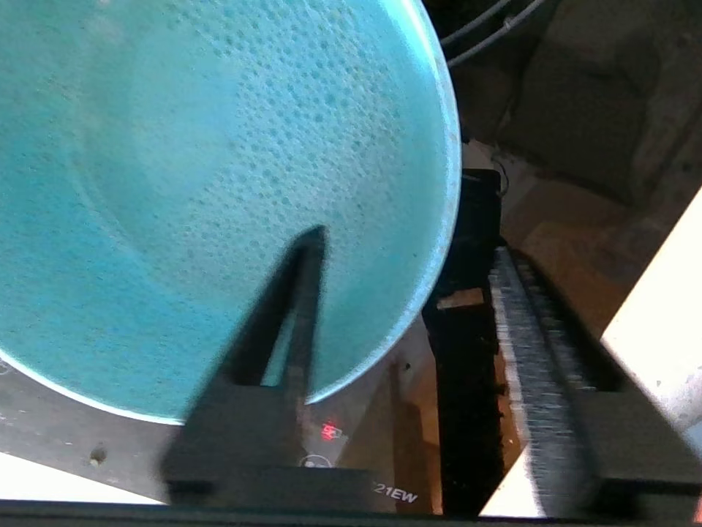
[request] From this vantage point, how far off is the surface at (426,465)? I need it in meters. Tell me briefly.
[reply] The depth is 0.177 m.
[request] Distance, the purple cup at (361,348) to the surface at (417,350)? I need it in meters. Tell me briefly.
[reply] I don't see any purple cup in this image.
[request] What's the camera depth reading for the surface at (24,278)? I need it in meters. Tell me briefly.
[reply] The depth is 0.139 m.
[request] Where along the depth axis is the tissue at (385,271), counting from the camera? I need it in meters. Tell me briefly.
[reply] I don't see any tissue in this image.
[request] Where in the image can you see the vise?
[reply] I can't find the vise in this picture.
